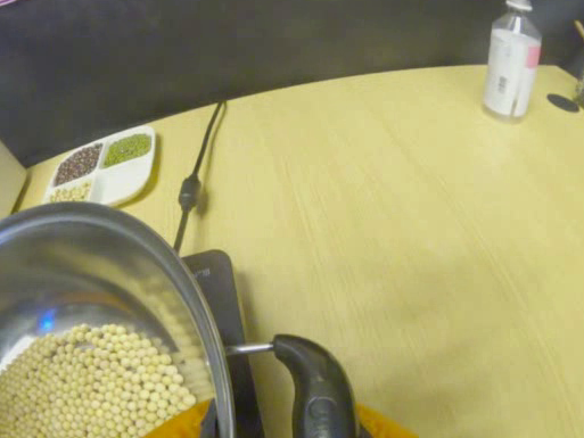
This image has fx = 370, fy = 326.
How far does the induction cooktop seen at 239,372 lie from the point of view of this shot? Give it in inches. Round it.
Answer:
In camera coordinates, the induction cooktop seen at 239,372 has a depth of 8 in.
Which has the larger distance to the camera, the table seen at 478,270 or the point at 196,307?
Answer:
Between the table seen at 478,270 and the point at 196,307, the one lying at greater depth is the table seen at 478,270.
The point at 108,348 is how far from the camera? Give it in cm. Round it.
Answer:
From where the picture was taken, the point at 108,348 is about 20 cm away.
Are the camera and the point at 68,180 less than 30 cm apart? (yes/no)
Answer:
no
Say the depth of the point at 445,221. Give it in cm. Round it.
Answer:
The point at 445,221 lies at roughly 32 cm from the camera.
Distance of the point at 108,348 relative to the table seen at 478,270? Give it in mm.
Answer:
The 3D distance between the table seen at 478,270 and the point at 108,348 comes to 289 mm.
